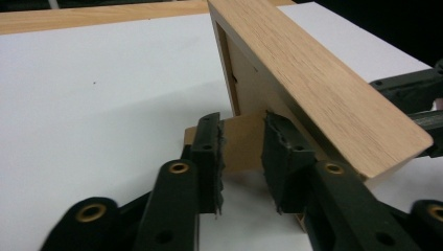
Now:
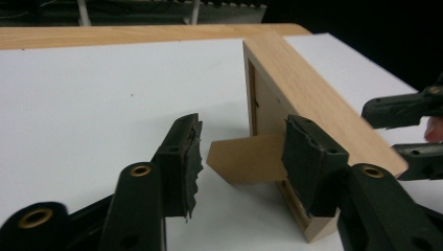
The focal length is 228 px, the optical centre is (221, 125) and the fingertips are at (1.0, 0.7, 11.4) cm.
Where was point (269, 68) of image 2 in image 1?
[240, 29]
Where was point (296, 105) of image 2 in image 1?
[276, 70]
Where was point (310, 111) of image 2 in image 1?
[295, 76]
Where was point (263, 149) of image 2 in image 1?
[247, 131]
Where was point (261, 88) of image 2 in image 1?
[236, 57]
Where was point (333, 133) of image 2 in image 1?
[328, 102]
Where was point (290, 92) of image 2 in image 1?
[268, 56]
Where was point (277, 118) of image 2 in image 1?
[258, 93]
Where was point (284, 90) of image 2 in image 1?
[261, 54]
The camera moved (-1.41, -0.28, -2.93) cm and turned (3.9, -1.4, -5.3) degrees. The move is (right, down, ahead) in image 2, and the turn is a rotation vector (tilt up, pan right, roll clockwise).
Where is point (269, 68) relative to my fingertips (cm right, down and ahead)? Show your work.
Match in image 1: (240, 29)
Lens distortion: small
Corrected for the turn = (240, 29) rotated by (-3.9, 1.4, 5.3) degrees = (253, 49)
Shift in y = 49 - 68 = -19 px
Pixels from centre = 49 - 125 = -76 px
Depth = (focal length * move down - pixels from centre * move ahead) / shift = (228 * (-0.28) - (-76) * (-2.93)) / (-19) = (-63.84 - 222.68) / (-19) = -286.52 / (-19) = 15.1 cm
Right of the camera = (x - centre x) * depth / focal length = (269 - 221) * 15.1 / 228 = 3.2 cm
Down from the camera = (y - centre y) * depth / focal length = (68 - 125) * 15.1 / 228 = -3.8 cm
From the fingertips = (right, down, depth) - fingertips = (3.2, -3.8, 15.1) - (1.0, 0.7, 11.4) = (2.2, -4.5, 3.7) cm
If I closed now, would that point be between the fingertips? no
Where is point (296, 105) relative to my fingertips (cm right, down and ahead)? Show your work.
Match in image 1: (276, 70)
Lens distortion: small
Corrected for the turn = (276, 70) rotated by (-3.9, 1.4, 5.3) degrees = (285, 91)
Shift in y = 91 - 105 = -14 px
Pixels from centre = 91 - 125 = -34 px
Depth = (focal length * move down - pixels from centre * move ahead) / shift = (228 * (-0.28) - (-34) * (-2.93)) / (-14) = (-63.84 - 99.62) / (-14) = -163.46 / (-14) = 11.7 cm
Right of the camera = (x - centre x) * depth / focal length = (296 - 221) * 11.7 / 228 = 3.8 cm
Down from the camera = (y - centre y) * depth / focal length = (105 - 125) * 11.7 / 228 = -1.0 cm
From the fingertips = (right, down, depth) - fingertips = (3.8, -1.0, 11.7) - (1.0, 0.7, 11.4) = (2.8, -1.7, 0.3) cm
If I closed now, would that point be between the fingertips? maybe
